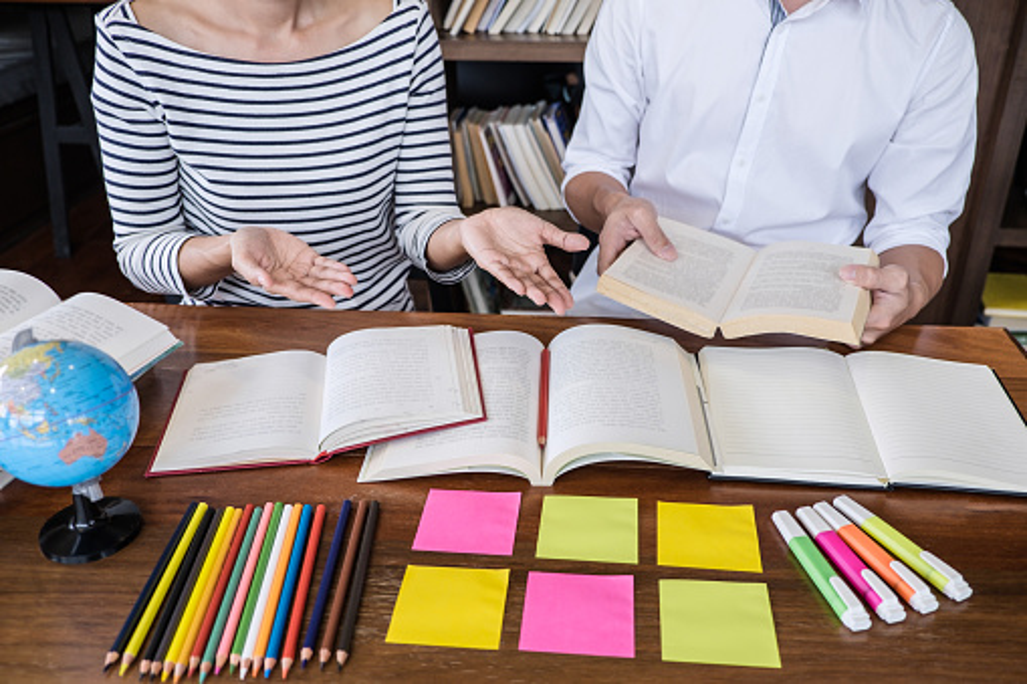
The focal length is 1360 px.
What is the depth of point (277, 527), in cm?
105.6
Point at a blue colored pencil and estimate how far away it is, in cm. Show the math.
Pixel: (323, 588)
Edge pixels: (301, 666), (348, 499)
Span in pixels = √((348 − 301)² + (666 − 499)²) = 173 px
Real span ≈ 12.2 cm
Distance from the camera = focal length × real span / span in pixels = 1360 × 12.2 / 173 = 95.9 cm
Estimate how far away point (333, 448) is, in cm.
114.2
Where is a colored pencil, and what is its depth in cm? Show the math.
Pixel: (243, 590)
Edge pixels: (216, 672), (269, 501)
Span in pixels = √((269 − 216)² + (672 − 501)²) = 179 px
Real span ≈ 12.4 cm
Distance from the camera = focal length × real span / span in pixels = 1360 × 12.4 / 179 = 94.2 cm
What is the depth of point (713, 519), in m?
1.079
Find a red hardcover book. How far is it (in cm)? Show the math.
Pixel: (319, 398)
Edge pixels: (162, 438), (477, 366)
Span in pixels = √((477 − 162)² + (438 − 366)²) = 323 px
Real span ≈ 28.3 cm
Distance from the camera = focal length × real span / span in pixels = 1360 × 28.3 / 323 = 119.2 cm
